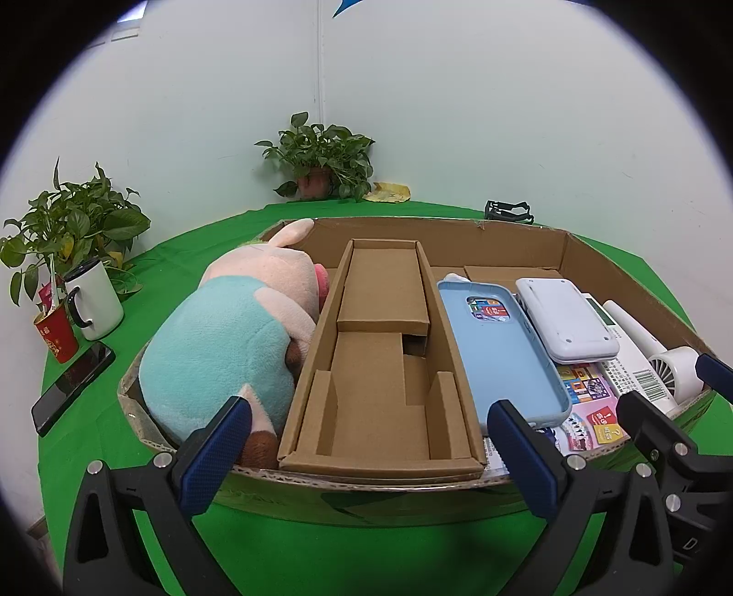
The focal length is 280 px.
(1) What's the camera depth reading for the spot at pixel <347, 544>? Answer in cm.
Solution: approx. 14.2 cm
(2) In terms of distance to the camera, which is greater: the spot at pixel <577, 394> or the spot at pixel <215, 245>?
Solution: the spot at pixel <215, 245>
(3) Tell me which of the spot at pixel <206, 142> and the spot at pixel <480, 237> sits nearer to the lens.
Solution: the spot at pixel <480, 237>
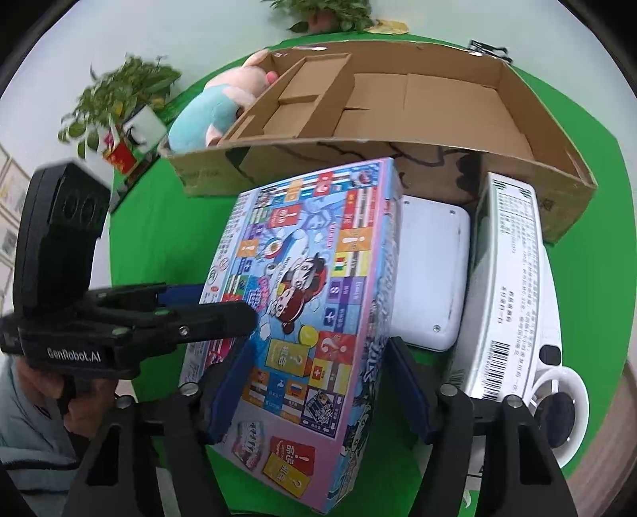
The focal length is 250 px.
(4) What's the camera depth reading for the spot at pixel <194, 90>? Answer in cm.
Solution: approx. 71.5 cm
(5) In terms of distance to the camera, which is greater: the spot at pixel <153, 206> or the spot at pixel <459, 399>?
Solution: the spot at pixel <153, 206>
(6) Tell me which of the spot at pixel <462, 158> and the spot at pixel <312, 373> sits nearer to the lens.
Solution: the spot at pixel <312, 373>
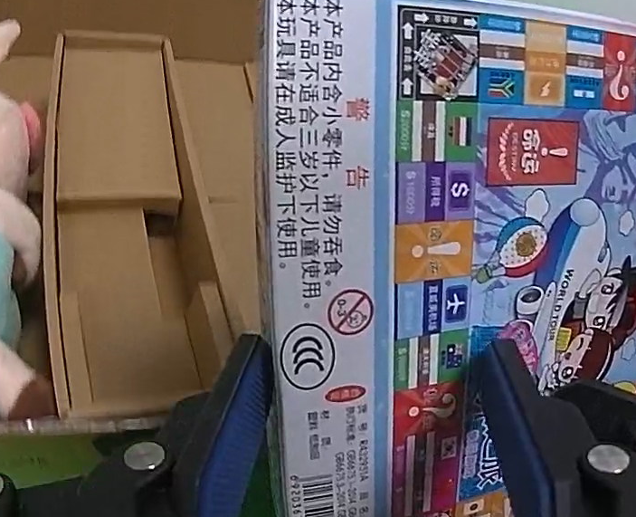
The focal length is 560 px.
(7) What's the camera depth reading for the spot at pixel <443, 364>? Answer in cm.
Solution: approx. 12.4 cm
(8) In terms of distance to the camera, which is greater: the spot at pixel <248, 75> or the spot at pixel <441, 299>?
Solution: the spot at pixel <248, 75>
